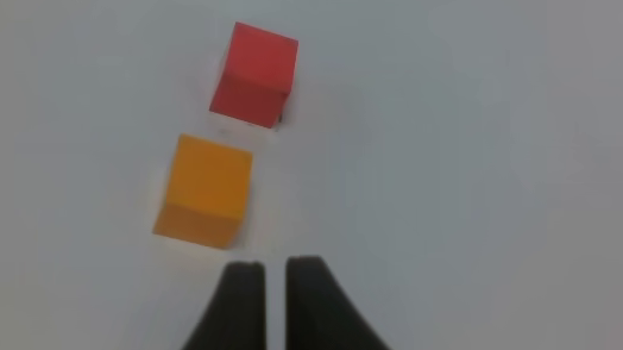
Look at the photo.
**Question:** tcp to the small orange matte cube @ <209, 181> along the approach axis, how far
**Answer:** 217 millimeters.

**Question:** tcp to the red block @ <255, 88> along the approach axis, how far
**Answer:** 279 millimeters.

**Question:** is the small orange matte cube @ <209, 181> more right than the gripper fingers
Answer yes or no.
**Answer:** No.

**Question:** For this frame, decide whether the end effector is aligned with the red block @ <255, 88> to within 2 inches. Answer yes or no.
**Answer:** No.

